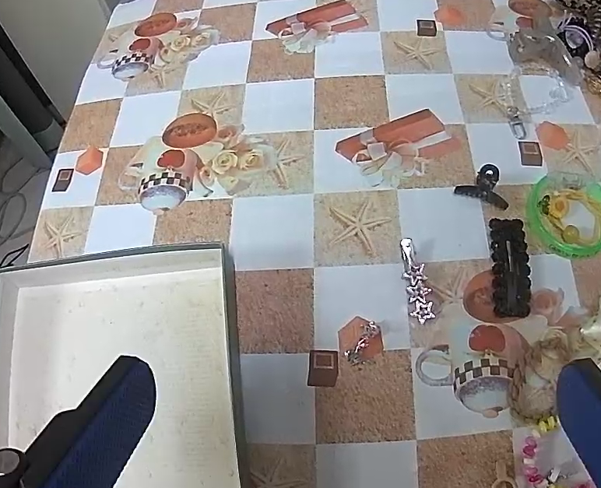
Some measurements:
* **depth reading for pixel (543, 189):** 13.7 in.
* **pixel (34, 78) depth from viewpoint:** 40.0 in.
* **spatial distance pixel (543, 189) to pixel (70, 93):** 44.3 in.
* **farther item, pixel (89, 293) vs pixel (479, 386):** Pixel (89, 293).
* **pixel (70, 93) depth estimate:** 42.6 in.
